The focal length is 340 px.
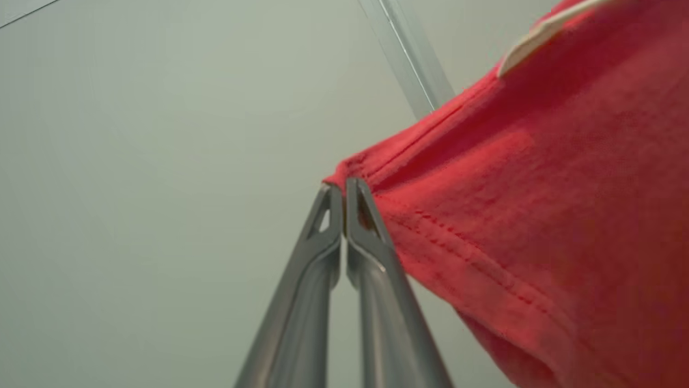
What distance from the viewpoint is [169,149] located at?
0.467 metres

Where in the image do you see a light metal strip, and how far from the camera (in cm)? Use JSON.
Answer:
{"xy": [394, 31], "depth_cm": 49.6}

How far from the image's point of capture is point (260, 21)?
18.51 inches

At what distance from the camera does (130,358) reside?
48.0cm

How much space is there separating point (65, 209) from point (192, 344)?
268 millimetres

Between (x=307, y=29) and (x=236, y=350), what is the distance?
1.591 feet

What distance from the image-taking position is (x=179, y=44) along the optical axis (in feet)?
1.507

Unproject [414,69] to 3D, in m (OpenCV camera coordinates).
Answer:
(0.108, -0.193, 0.502)

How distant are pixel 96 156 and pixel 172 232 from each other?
0.156 m

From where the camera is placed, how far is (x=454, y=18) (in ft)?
1.644

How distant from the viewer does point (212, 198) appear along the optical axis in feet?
1.569

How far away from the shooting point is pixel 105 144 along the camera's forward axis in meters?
0.459

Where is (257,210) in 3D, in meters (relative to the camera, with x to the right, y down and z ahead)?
(-0.126, 0.023, 0.486)

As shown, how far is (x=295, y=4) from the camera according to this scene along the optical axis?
474 millimetres

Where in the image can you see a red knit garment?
[578,209]

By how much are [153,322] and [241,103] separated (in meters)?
0.343
